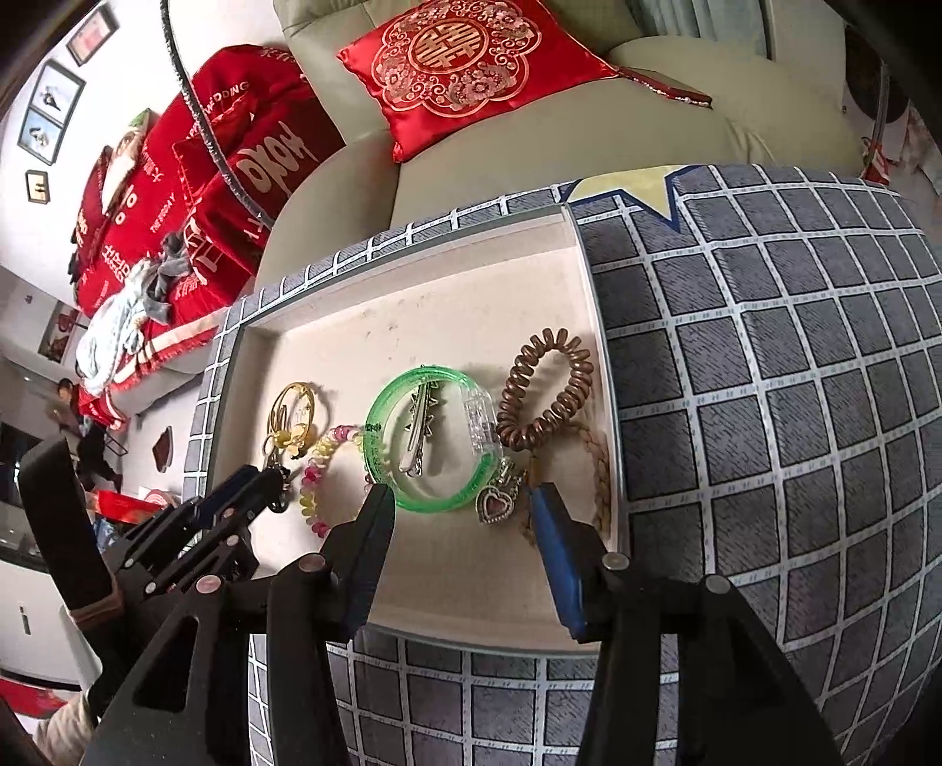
Measure the width of the heart pendant from the image. [cm] Leave out the unit.

1.7

